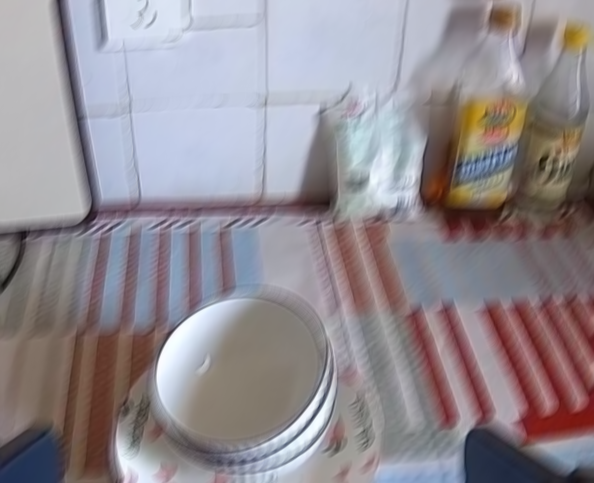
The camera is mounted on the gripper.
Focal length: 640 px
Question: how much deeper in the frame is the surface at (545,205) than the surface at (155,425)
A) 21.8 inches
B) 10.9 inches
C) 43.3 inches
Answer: B) 10.9 inches

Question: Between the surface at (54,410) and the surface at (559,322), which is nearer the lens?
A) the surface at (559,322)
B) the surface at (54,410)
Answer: B) the surface at (54,410)

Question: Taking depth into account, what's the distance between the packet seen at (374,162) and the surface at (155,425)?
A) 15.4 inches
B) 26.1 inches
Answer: A) 15.4 inches

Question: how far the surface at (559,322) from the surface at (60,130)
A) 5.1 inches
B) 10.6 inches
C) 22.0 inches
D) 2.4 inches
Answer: C) 22.0 inches

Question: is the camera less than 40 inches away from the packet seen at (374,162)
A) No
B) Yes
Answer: B) Yes

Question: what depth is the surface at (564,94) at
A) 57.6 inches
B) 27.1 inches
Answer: B) 27.1 inches

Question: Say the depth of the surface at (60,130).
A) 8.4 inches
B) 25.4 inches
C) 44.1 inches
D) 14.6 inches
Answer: B) 25.4 inches

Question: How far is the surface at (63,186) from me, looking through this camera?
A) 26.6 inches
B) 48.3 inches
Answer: A) 26.6 inches

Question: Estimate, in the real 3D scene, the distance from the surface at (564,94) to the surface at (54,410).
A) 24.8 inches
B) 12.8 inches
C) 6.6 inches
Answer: A) 24.8 inches

